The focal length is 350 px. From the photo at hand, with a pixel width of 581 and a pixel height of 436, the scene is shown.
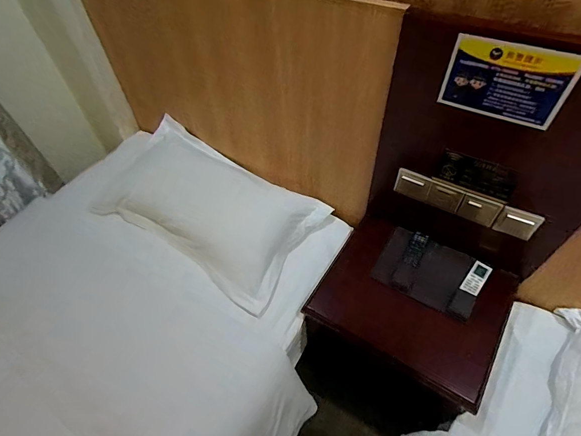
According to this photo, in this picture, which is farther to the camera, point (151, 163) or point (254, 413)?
point (151, 163)

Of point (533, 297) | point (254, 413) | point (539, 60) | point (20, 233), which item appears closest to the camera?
point (539, 60)

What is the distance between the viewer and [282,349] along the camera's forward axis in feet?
3.202

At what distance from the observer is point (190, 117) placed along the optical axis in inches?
53.99

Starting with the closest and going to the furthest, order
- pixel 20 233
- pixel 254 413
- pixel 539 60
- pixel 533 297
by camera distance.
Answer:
pixel 539 60 → pixel 254 413 → pixel 533 297 → pixel 20 233

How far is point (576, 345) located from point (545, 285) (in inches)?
6.65

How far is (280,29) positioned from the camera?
88.8 cm

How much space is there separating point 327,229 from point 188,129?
680mm

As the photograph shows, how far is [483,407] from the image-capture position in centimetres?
90.3

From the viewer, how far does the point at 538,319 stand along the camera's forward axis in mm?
1015

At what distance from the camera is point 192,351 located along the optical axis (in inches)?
38.59

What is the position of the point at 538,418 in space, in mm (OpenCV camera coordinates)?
(615, 498, 869)

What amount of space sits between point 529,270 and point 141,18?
140.5cm

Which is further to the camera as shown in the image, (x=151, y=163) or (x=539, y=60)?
(x=151, y=163)

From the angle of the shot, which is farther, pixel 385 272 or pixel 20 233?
pixel 20 233

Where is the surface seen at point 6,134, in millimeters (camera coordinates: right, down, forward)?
(-914, -266, 1128)

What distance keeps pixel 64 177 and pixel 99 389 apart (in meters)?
0.851

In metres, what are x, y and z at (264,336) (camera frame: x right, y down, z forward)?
(-0.073, 0.339, 0.992)

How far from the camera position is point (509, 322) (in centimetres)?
101.9

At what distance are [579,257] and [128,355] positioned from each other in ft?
4.248

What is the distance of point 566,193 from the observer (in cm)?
92.3

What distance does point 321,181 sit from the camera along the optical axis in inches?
47.46

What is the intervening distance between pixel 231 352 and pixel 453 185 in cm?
73.9
